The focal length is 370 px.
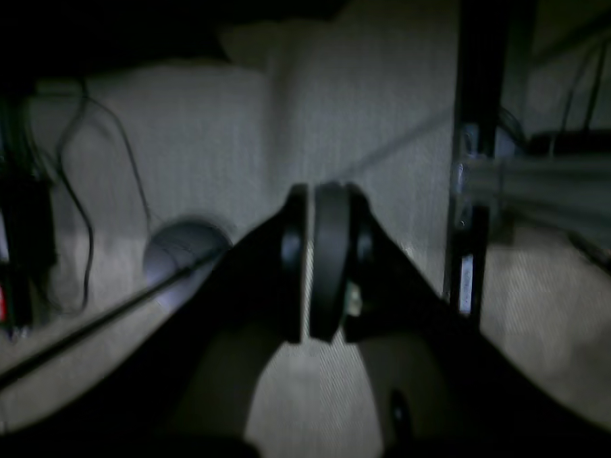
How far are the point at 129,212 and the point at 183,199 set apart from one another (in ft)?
0.227

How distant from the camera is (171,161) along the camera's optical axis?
474 millimetres

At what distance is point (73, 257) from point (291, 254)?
1.665ft

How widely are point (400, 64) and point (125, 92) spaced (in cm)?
33.8

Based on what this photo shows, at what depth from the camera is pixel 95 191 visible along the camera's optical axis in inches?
18.89

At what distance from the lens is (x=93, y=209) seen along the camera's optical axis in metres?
0.483

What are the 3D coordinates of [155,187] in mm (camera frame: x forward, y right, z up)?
(481, -190, 53)

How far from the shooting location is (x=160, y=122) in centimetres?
46.7

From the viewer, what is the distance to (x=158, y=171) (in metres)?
0.478

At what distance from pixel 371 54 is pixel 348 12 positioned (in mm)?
56

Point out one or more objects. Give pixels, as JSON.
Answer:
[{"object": "gray carpet", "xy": [321, 409]}]

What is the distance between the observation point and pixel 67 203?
1.599 feet

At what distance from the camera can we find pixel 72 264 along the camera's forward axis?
49.8 centimetres

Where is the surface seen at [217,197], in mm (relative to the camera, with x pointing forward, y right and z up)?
(475, -111, 39)

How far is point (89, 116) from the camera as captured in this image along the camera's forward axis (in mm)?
471
